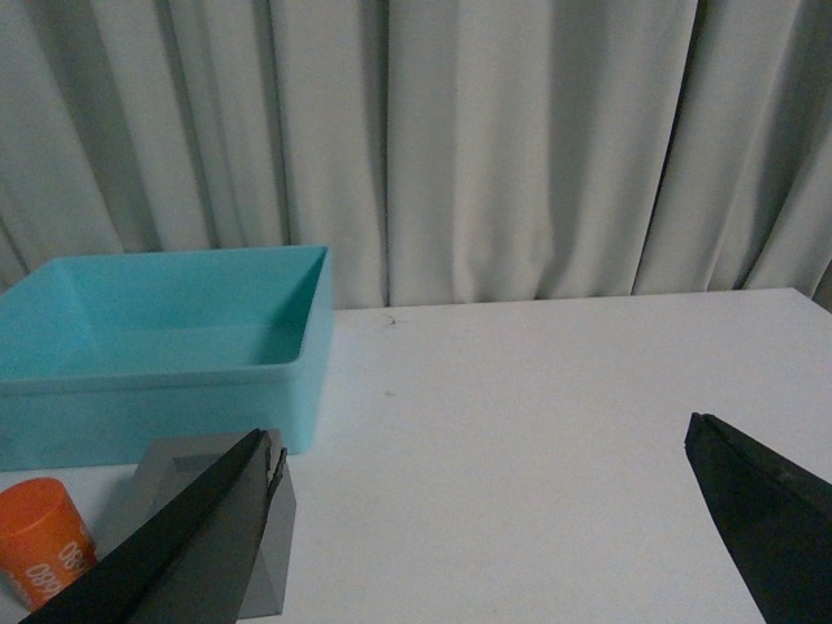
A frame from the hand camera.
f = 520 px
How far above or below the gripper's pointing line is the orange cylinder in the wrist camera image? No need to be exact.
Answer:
Down by 210 millimetres
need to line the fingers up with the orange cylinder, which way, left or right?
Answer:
Left
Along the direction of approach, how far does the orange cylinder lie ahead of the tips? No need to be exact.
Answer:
~124 millimetres
